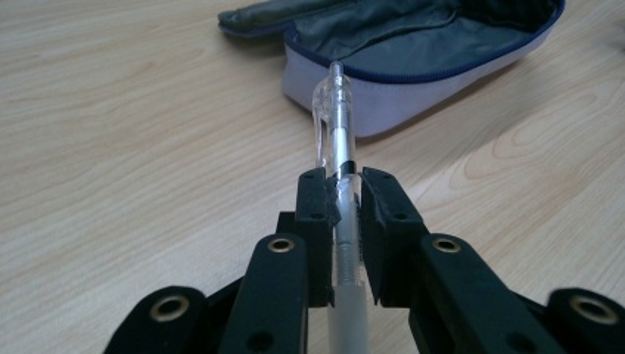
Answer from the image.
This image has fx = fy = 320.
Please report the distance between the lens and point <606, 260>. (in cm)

16.4 cm.

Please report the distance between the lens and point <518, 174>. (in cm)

19.9 cm.

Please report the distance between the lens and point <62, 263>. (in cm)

15.2 cm.

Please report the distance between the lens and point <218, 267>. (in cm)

15.5 cm.

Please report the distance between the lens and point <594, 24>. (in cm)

33.5 cm.

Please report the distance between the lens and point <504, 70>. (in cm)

27.3 cm.

